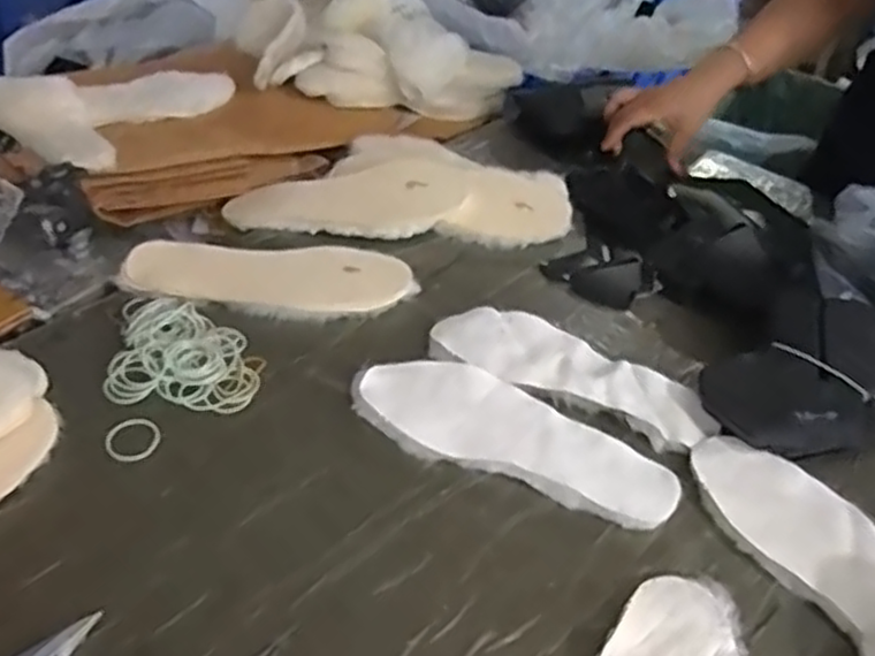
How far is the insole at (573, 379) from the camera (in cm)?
73.1
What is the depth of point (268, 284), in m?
0.78
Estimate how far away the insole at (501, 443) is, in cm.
67.1
